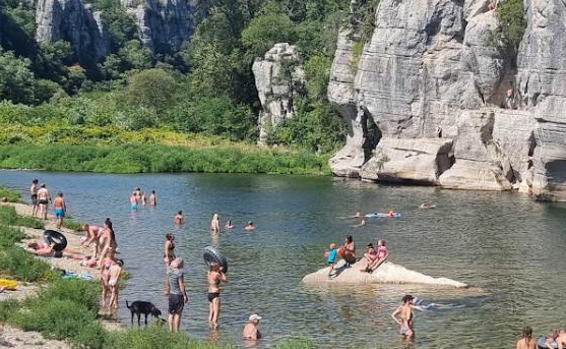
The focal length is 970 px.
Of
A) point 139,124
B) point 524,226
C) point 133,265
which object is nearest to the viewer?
point 133,265

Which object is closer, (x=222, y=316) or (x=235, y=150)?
(x=222, y=316)

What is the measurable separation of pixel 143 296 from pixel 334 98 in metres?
34.5

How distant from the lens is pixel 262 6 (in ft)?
247

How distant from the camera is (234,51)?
72674 mm

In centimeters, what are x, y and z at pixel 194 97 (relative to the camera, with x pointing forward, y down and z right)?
(7790, -611, -683)

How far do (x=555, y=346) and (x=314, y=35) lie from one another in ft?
172

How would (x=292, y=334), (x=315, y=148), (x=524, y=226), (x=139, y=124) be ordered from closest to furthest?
1. (x=292, y=334)
2. (x=524, y=226)
3. (x=315, y=148)
4. (x=139, y=124)

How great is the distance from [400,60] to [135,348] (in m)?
37.5

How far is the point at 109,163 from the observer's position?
58185 mm

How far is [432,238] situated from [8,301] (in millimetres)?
15880

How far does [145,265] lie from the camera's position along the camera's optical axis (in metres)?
27.5

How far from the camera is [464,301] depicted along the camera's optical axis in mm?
21696

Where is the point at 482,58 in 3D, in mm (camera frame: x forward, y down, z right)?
(47734, -5813, 9960)

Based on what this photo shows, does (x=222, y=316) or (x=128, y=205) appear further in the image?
(x=128, y=205)

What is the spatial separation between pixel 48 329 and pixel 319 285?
26.3ft

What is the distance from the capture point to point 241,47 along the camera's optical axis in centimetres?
7321

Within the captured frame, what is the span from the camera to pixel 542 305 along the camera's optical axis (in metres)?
21.2

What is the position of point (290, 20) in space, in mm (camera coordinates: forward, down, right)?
(71988, -11361, 535)

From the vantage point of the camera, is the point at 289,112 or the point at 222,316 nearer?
the point at 222,316

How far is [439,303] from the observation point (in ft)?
70.7

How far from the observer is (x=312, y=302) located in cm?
2209

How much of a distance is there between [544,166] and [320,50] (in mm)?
27593
